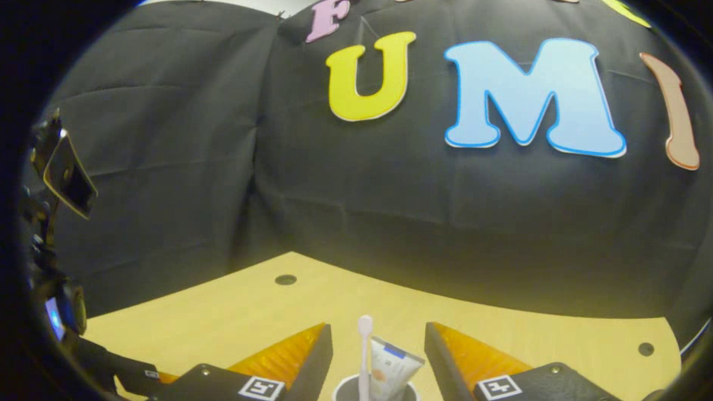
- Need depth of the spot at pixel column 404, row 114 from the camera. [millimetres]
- The depth is 527 mm.
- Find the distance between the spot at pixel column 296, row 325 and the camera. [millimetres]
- 356 mm or so.
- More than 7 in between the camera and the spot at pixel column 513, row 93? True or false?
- true
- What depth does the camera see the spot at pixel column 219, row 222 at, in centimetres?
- Depth: 79.8 cm.
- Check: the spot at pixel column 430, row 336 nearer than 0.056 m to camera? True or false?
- false
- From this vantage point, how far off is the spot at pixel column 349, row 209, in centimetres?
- Somewhere near 65.2 cm.
